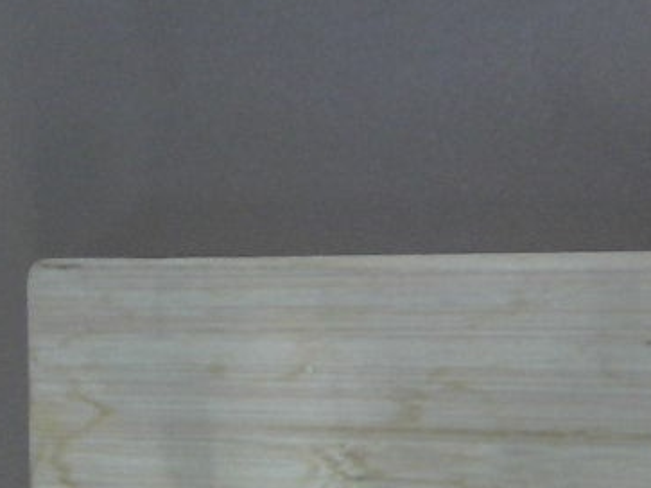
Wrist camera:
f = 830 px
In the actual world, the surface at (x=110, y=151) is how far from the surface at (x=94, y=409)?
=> About 0.065 metres.
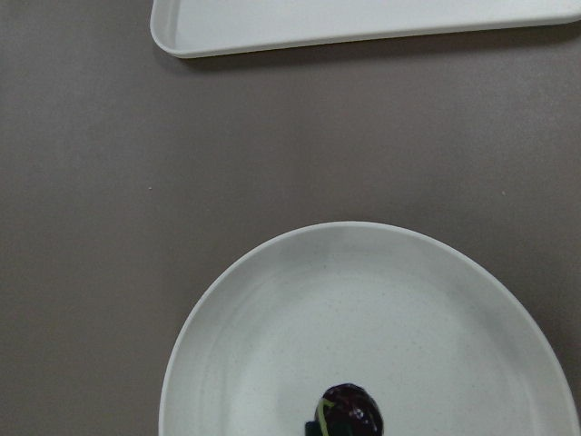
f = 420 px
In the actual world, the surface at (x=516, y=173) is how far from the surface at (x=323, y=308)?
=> About 0.130 metres.
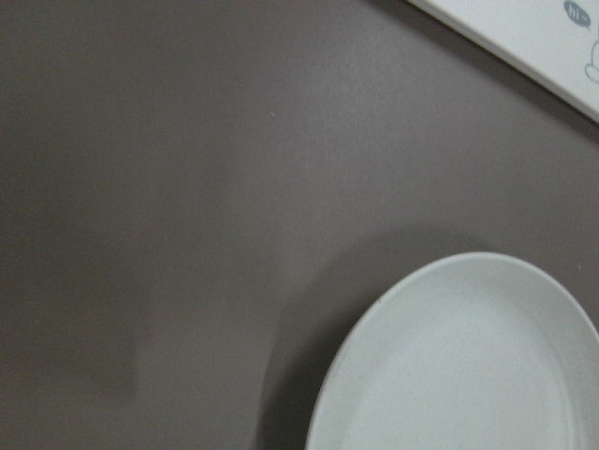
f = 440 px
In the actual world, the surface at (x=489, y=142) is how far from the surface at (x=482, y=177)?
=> About 0.024 metres.
